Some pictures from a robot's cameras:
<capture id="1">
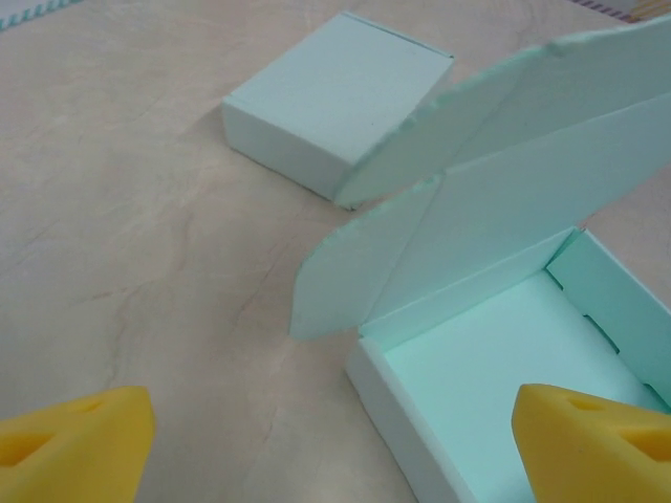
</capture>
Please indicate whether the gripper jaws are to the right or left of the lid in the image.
Left.
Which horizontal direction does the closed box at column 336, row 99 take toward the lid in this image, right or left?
Right.
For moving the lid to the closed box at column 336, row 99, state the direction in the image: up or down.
Up.
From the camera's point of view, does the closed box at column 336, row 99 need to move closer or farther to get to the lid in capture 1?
Closer.
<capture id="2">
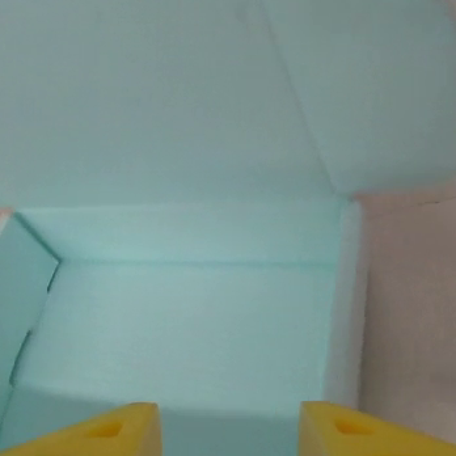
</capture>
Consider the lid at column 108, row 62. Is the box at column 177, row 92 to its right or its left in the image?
Right.
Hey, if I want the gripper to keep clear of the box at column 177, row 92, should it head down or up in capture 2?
Down.
